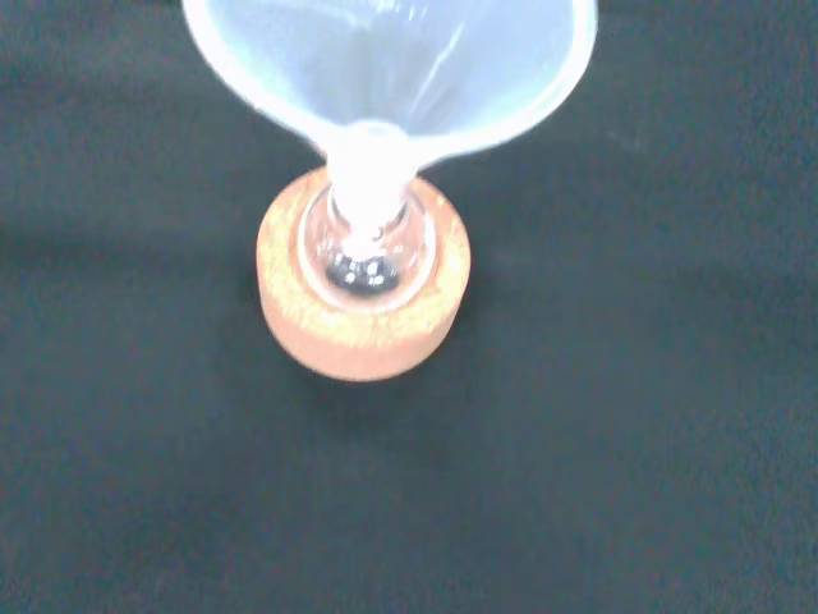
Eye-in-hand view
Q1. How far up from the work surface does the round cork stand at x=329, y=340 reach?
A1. It stands 3.1 centimeters high.

